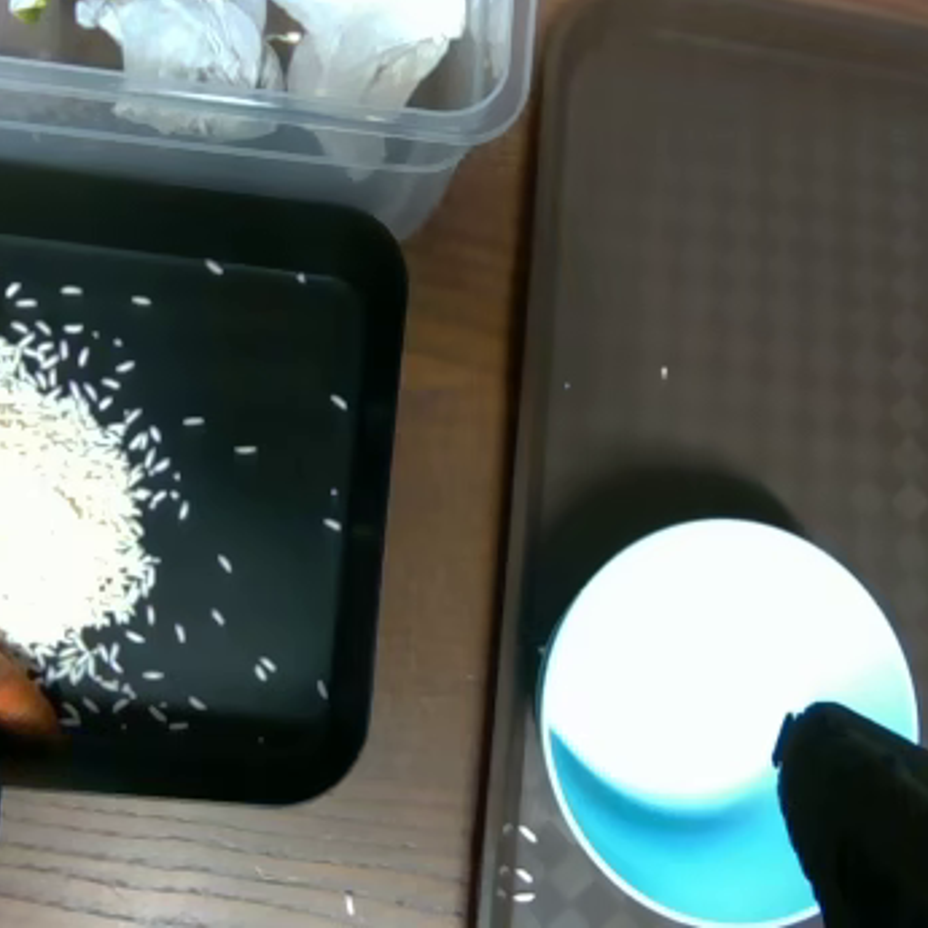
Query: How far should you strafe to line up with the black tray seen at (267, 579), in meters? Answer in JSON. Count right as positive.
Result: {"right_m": -0.038}
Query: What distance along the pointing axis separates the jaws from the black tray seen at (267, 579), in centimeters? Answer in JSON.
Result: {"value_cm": 17.7}
